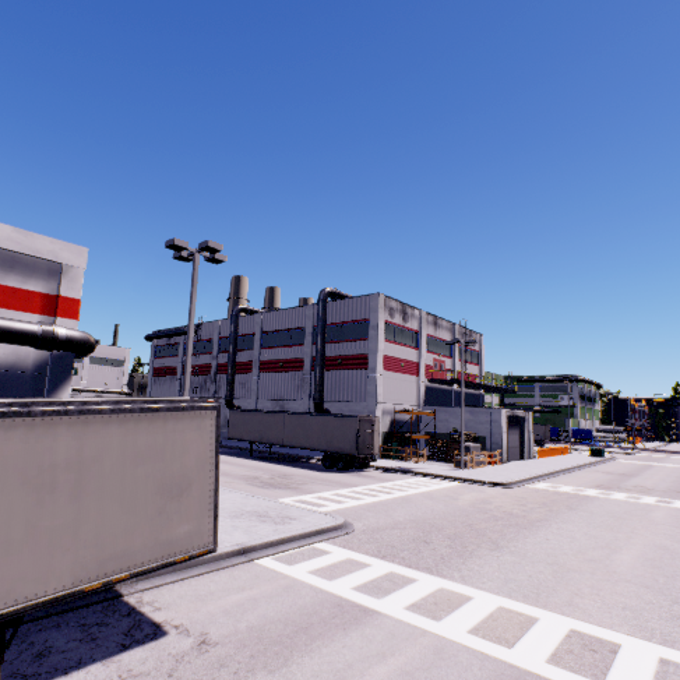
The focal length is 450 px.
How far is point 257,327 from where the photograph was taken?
51377mm

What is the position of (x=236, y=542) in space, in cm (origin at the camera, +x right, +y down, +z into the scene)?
(-302, 589, 1254)

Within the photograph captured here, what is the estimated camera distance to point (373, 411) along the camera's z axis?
1574 inches

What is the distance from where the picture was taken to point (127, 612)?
838 cm

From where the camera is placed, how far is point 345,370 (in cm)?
4284

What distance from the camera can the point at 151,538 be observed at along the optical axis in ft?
23.3

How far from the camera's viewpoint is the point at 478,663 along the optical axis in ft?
25.2

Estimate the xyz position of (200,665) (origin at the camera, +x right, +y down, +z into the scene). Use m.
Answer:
(-2.26, 5.24, 6.85)

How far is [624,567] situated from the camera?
13.7m

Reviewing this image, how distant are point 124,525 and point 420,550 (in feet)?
32.6

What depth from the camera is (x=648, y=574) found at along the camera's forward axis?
13223 mm

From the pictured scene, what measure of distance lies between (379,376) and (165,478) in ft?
111

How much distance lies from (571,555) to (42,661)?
14560 millimetres

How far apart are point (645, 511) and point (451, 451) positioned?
1851 cm

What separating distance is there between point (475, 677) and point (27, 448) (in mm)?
7723

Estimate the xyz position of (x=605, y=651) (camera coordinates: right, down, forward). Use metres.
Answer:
(4.83, 5.76, 8.50)

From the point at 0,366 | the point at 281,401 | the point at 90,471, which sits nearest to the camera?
the point at 90,471

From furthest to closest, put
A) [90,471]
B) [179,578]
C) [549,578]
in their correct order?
[549,578], [179,578], [90,471]

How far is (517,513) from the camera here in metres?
20.7

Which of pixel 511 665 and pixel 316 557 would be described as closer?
pixel 511 665

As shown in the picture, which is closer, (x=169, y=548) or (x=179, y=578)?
(x=169, y=548)

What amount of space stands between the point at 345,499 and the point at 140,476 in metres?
15.8

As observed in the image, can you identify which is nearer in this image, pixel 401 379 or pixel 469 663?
pixel 469 663
